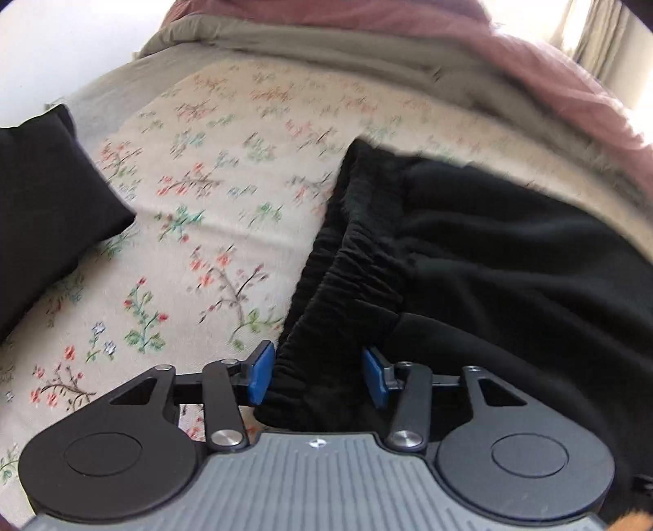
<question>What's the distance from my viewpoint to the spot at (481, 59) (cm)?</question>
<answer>About 37.3 centimeters.</answer>
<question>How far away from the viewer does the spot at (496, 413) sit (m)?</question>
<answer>Estimated at 0.063 meters.</answer>
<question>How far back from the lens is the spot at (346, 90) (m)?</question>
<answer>About 0.372 meters.</answer>
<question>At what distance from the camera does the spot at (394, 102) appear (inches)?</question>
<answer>Somewhere near 14.5 inches.</answer>
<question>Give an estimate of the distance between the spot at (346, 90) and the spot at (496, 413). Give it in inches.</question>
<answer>~17.1 inches</answer>
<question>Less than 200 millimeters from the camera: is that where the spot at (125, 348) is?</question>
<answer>Yes.</answer>
